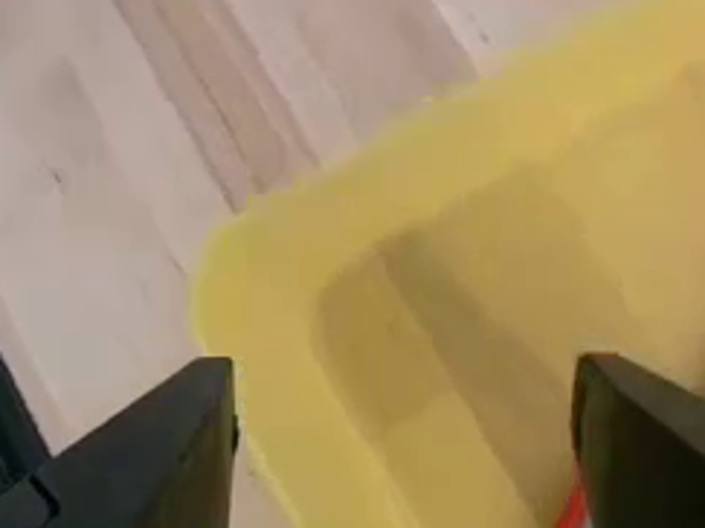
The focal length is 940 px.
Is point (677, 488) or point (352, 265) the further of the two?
point (352, 265)

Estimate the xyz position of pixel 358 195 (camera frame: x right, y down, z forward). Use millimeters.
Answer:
(1, -17, 234)

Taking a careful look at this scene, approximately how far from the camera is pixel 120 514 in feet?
0.226

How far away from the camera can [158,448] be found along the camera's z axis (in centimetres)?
8.0

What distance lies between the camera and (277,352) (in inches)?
9.12

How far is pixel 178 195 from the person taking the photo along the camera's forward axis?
0.241 m

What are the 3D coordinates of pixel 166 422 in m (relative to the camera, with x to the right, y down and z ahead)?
(-0.017, 0.014, 0.087)

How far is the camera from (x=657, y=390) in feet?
0.306

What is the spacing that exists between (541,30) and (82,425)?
15.2 centimetres

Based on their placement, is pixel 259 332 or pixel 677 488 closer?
pixel 677 488

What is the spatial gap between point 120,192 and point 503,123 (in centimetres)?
9.9

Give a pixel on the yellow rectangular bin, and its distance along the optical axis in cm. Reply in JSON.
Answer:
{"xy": [631, 198], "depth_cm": 22.2}

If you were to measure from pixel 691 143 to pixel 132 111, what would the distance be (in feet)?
0.457

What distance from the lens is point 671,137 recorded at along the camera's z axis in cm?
22.2

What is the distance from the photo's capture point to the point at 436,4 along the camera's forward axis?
0.236 m

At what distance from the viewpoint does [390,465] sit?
22.4cm

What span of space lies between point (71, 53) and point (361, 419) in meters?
0.122
